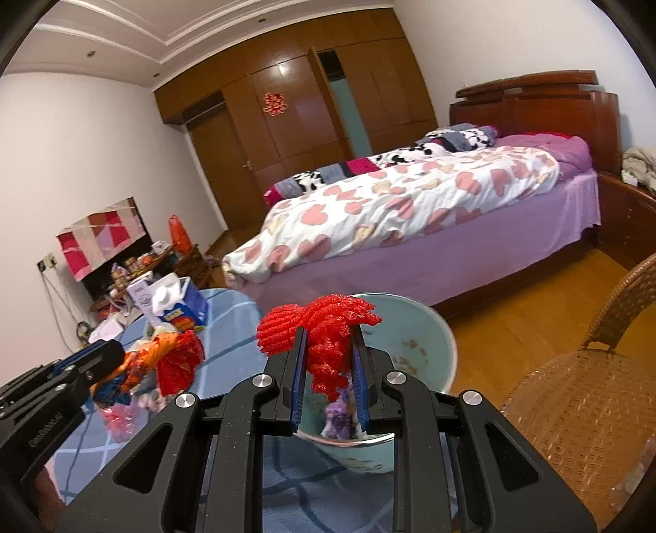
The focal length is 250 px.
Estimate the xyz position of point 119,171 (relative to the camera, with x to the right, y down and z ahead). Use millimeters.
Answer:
(-2040, -967, 1760)

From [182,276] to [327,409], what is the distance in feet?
6.461

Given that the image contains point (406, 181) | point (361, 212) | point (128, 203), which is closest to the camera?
point (361, 212)

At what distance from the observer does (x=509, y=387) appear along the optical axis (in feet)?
2.020

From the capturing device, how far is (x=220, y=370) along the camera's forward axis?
11.48 inches

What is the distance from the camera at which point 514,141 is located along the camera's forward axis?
45.96 inches

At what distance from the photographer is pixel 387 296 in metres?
0.338

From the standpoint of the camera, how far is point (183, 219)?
2870 mm

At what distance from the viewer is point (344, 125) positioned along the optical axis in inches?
106.27

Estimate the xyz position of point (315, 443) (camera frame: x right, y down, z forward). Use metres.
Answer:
(-0.008, 0.150, 0.182)

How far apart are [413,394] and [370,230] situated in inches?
29.40

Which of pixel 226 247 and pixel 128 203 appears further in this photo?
pixel 226 247

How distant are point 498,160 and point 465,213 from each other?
1.224ft

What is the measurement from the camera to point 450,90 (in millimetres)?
2246

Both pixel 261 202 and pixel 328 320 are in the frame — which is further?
pixel 261 202

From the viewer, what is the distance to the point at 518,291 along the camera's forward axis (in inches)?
36.77

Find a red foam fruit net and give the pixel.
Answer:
[328, 324]

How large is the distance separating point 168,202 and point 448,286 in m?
3.062
